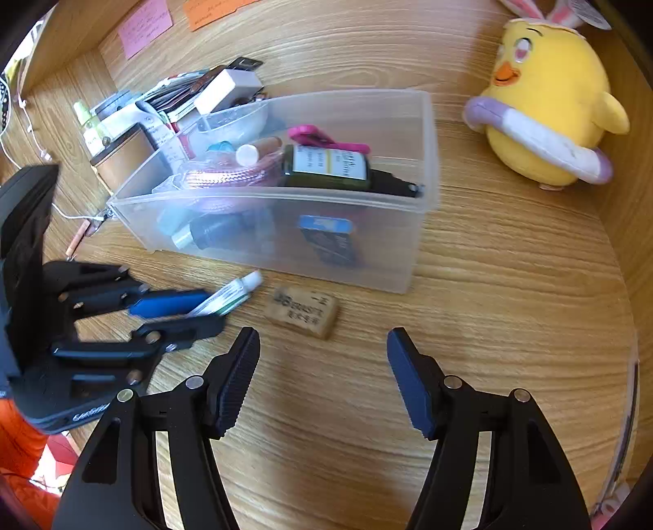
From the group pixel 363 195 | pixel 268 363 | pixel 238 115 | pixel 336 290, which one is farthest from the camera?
pixel 238 115

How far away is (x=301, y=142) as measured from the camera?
0.426 feet

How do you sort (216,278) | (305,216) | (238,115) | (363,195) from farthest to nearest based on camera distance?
1. (238,115)
2. (216,278)
3. (305,216)
4. (363,195)

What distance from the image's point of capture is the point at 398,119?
0.189 meters

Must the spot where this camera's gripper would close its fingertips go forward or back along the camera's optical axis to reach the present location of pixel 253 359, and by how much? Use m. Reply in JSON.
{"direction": "back", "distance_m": 0.025}

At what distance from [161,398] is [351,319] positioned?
106mm

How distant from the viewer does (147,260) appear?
22.0 cm

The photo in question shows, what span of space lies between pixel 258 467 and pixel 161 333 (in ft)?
0.299

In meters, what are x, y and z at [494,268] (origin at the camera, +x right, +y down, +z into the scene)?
(0.114, -0.001, 0.138)

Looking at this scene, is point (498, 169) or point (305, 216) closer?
point (305, 216)

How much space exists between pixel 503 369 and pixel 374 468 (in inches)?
3.33

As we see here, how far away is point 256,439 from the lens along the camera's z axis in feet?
0.359

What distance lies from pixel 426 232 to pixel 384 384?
108 millimetres

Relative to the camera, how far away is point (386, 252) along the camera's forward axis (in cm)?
11.5

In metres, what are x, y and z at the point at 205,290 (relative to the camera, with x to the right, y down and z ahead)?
(-0.089, 0.015, 0.178)

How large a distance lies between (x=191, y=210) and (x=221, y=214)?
0.024m

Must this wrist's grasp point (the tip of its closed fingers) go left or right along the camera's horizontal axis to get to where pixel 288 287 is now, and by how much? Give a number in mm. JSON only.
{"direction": "left", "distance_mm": 21}

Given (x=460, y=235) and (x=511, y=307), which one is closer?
(x=511, y=307)

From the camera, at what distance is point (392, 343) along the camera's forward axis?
108 mm

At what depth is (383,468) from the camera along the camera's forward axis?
3.55 inches

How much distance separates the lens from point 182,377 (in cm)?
13.8

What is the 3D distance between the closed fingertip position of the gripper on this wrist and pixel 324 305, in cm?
2.0

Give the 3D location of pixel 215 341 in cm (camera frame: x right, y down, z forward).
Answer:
(-6.9, 4.6, 15.0)

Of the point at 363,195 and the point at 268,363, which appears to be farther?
the point at 268,363

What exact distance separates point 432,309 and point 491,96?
7.78 inches

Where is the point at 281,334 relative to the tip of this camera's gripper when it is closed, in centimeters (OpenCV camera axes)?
(-2.5, 0.2, 1.6)

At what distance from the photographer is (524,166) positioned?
0.150m
